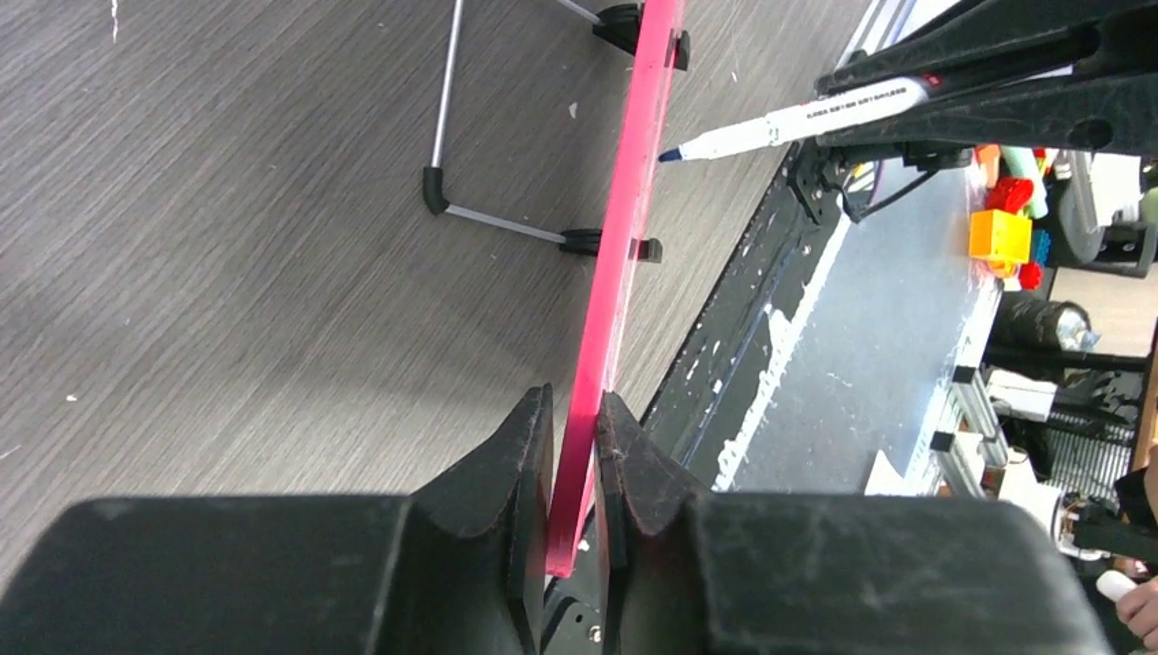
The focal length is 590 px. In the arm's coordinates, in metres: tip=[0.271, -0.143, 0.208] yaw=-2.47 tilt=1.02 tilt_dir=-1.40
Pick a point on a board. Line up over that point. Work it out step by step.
Board: at (628, 198)
Spot straight below the gripper: (338, 357)
Offset right in the image ≈ -0.002 m
Offset up in the image ≈ 0.047 m
Image right, in the arm's axes = (cos(yaw), sin(yaw)) = (cos(-2.47), sin(-2.47)) = (-0.783, -0.622)
Image up, in the arm's axes = (-sin(yaw), cos(yaw)) = (0.622, -0.783)
Move = offset right * image right + offset up * image up = -0.002 * (-0.783, -0.622) + 0.047 * (0.622, -0.783) = (0.031, -0.036) m
Target = tip + move = (0.271, -0.143) + (0.031, -0.036) = (0.302, -0.179) m
Length of the move = sqrt(0.031^2 + (-0.036)^2) = 0.048 m
Lined up to begin with (within 0.02 m)? 0.048 >= 0.02, so no
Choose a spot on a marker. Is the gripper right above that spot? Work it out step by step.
Marker: at (886, 98)
Spot straight below the gripper: (338, 357)
Offset right in the image ≈ 0.089 m
Offset up in the image ≈ 0.085 m
Image right, in the arm's axes = (cos(yaw), sin(yaw)) = (cos(-2.47), sin(-2.47)) = (-0.783, -0.622)
Image up, in the arm's axes = (-sin(yaw), cos(yaw)) = (0.622, -0.783)
Move = offset right * image right + offset up * image up = 0.089 * (-0.783, -0.622) + 0.085 * (0.622, -0.783) = (-0.017, -0.122) m
Target = tip + move = (0.271, -0.143) + (-0.017, -0.122) = (0.254, -0.265) m
Length of the move = sqrt((-0.017)^2 + (-0.122)^2) = 0.123 m
Lined up (within 0.02 m)? 0.123 >= 0.02, so no
